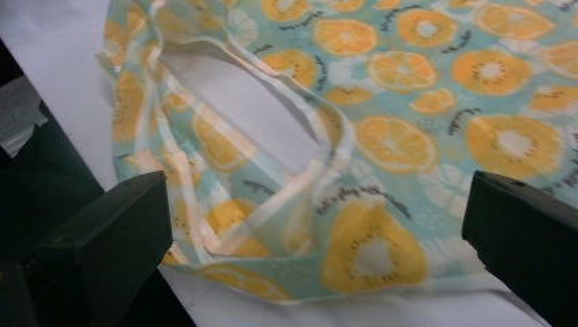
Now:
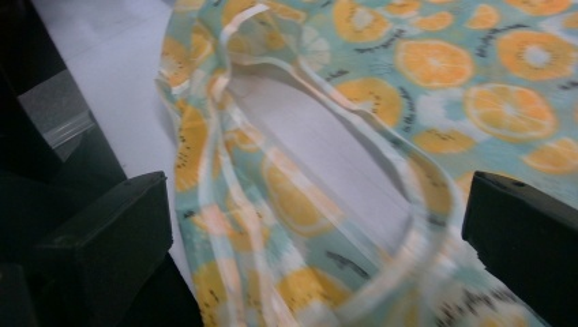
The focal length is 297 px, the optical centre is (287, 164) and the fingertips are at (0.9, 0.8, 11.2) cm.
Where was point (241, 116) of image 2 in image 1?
[175, 82]
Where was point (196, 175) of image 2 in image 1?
[133, 130]
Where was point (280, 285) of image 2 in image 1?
[207, 215]
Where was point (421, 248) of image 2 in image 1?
[318, 170]
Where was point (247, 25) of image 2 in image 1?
[181, 7]
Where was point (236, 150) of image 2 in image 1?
[172, 112]
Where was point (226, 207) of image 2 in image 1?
[160, 154]
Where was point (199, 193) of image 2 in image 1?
[135, 144]
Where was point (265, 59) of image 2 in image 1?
[199, 38]
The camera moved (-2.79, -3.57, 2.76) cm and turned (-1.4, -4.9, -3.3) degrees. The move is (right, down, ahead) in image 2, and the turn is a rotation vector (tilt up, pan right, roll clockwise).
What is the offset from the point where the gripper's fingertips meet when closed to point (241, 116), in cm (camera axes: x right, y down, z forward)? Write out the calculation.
Same point in image 1: (175, 82)
Lens distortion: small
With the camera's turn undone = (175, 82) rotated by (1.4, 4.9, 3.3) degrees = (207, 71)
Disparity in y = 71 − 116 = -45 px
Pixels from centre = 71 − 164 = -93 px
Depth = (focal length × move down − pixels from centre × move ahead) ÷ disparity = (297 × (-3.57) − (-93) × 2.76) ÷ (-45) = (-1060.29 − (-256.68)) ÷ (-45) = -803.61 ÷ (-45) = 17.9 cm
Right of the camera = (x − centre x) × depth ÷ focal length = (241 − 287) × 17.9 ÷ 297 = -2.8 cm
Down from the camera = (y − centre y) × depth ÷ focal length = (116 − 164) × 17.9 ÷ 297 = -2.9 cm
Offset = (right, down, depth) − fingertips = (-2.8, -2.9, 17.9) − (0.9, 0.8, 11.2) = (-3.7, -3.7, 6.7) cm
Would the fingertips close on that exact spot? no
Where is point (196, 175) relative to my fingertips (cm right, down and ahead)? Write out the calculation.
Same point in image 1: (133, 130)
Lens distortion: small
With the camera's turn undone = (133, 130) rotated by (1.4, 4.9, 3.3) degrees = (166, 116)
Disparity in y = 116 − 175 = -59 px
Pixels from centre = 116 − 164 = -48 px
Depth = (focal length × move down − pixels from centre × move ahead) ÷ disparity = (297 × (-3.57) − (-48) × 2.76) ÷ (-59) = (-1060.29 − (-132.48)) ÷ (-59) = -927.81 ÷ (-59) = 15.7 cm
Right of the camera = (x − centre x) × depth ÷ focal length = (196 − 287) × 15.7 ÷ 297 = -4.8 cm
Down from the camera = (y − centre y) × depth ÷ focal length = (175 − 164) × 15.7 ÷ 297 = 0.6 cm
Offset = (right, down, depth) − fingertips = (-4.8, 0.6, 15.7) − (0.9, 0.8, 11.2) = (-5.7, -0.2, 4.5) cm
Would the fingertips close on that exact spot? no
